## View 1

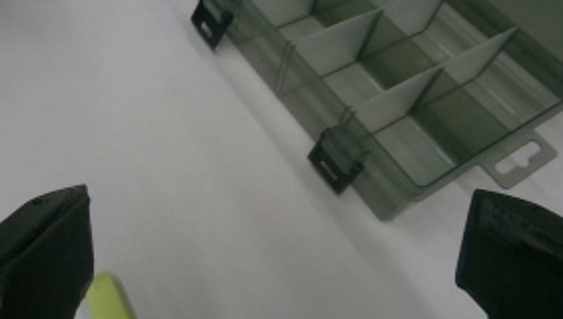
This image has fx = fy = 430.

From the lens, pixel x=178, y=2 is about 287mm away.
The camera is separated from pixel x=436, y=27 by 307mm.
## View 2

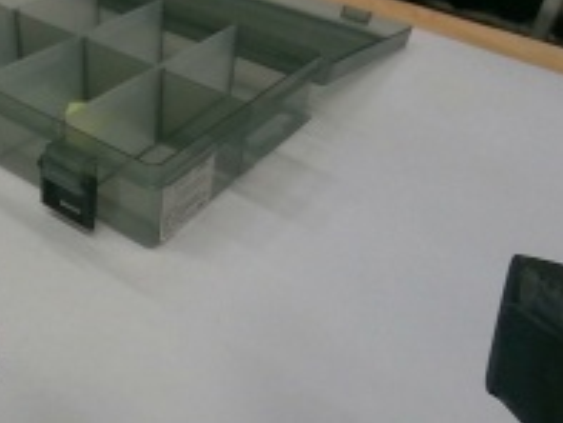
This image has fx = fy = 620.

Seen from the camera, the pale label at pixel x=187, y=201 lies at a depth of 245mm.
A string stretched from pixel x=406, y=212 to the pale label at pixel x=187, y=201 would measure 100mm.
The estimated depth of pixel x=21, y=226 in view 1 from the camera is 69mm.
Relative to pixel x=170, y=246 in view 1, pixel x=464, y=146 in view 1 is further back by 45mm.
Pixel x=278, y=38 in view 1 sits 229mm from the camera.
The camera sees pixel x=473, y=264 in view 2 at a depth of 264mm.
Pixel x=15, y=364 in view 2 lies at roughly 190mm from the camera.
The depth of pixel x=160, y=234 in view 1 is 203mm.
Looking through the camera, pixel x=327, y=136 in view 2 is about 328mm away.
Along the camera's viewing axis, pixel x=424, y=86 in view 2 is 382mm out.
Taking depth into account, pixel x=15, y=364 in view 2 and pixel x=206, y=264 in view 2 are 82mm apart.
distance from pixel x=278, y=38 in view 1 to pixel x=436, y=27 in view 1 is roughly 132mm
